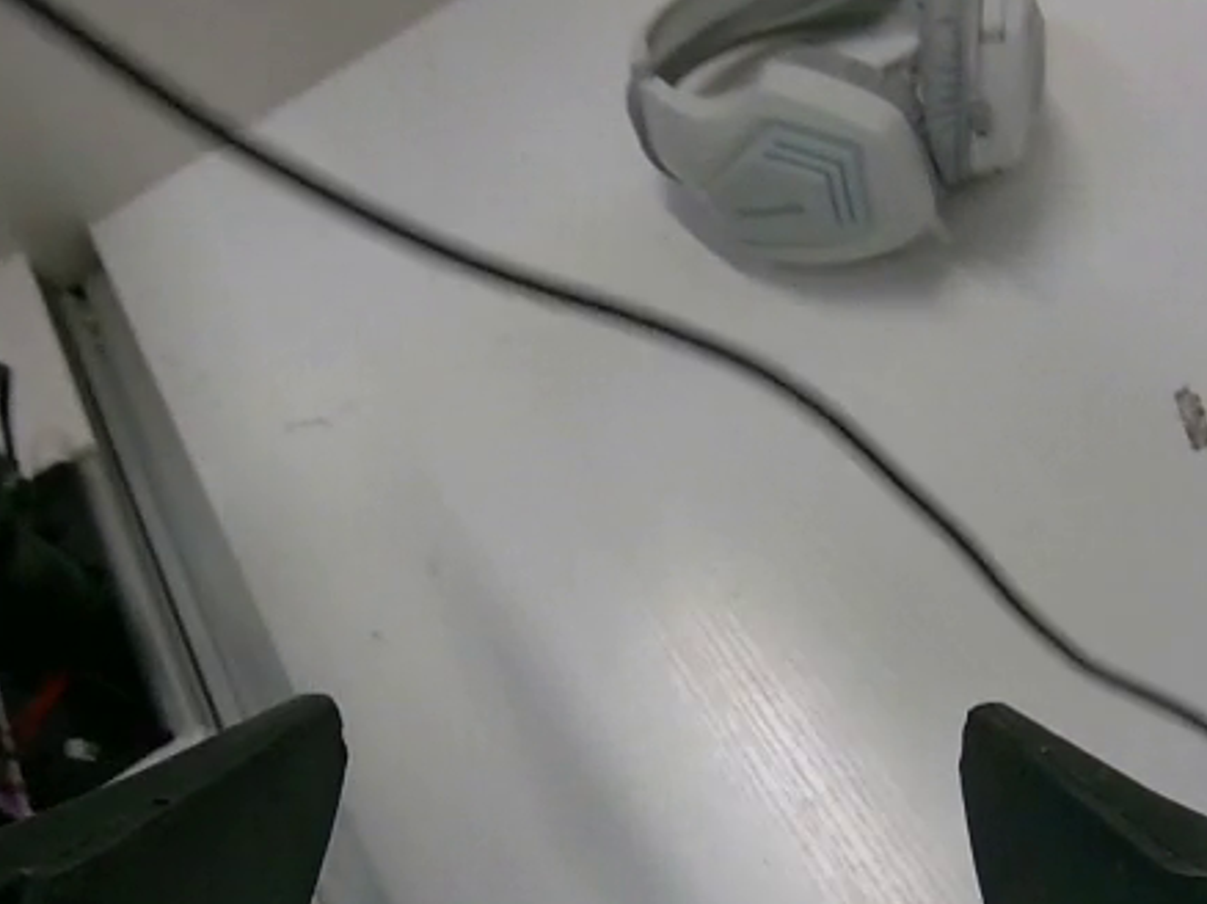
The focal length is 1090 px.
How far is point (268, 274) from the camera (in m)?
0.62
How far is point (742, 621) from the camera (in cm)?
45.0
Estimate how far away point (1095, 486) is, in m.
0.44
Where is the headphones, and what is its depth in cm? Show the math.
Location: (825, 158)
Endpoints: (638, 135), (1044, 72)
Apparent size = sqrt((1044 - 638)^2 + (135 - 72)^2) = 411 px
Physical size: about 19.0 cm
Distance = focal length * physical size / apparent size = 1090 * 19.0 / 411 = 50.4 cm
